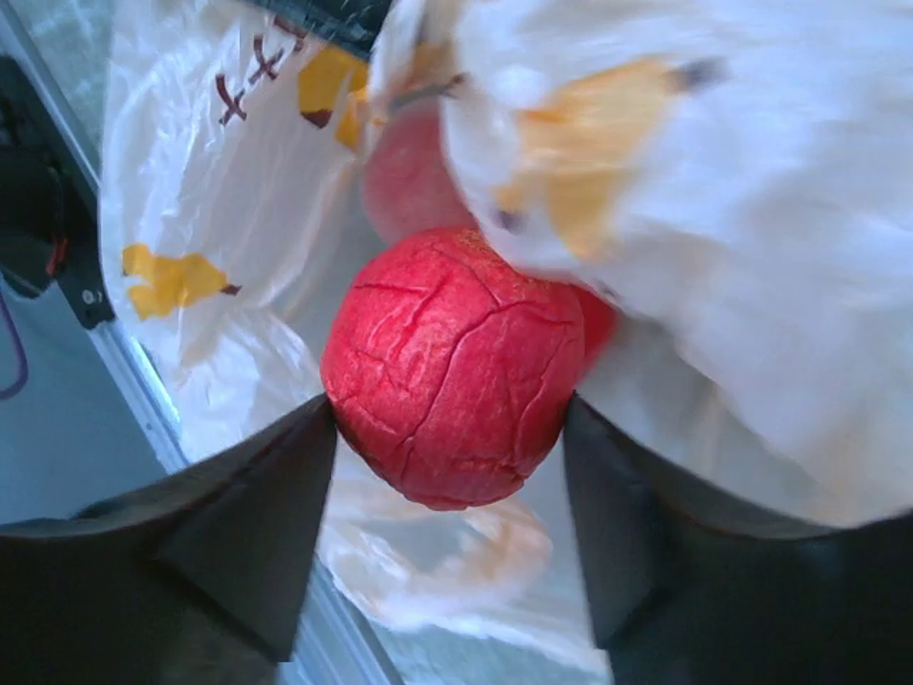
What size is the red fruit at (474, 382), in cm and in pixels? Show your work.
True span ~ 5.9 cm
Endpoints: (340, 311), (559, 428)
Apparent span = sqrt((559 - 340)**2 + (428 - 311)**2) = 248 px
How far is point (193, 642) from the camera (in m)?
0.07
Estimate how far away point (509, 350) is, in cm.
12.2
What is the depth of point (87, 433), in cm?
45.7
